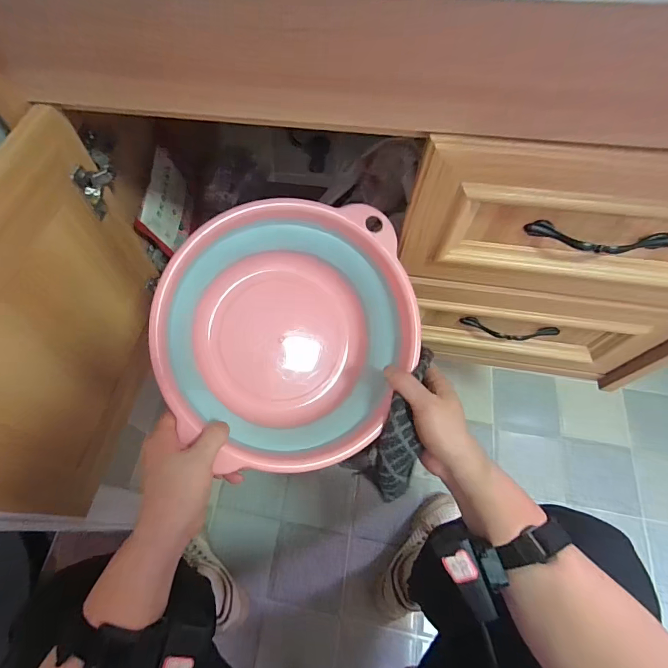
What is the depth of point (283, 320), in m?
0.36
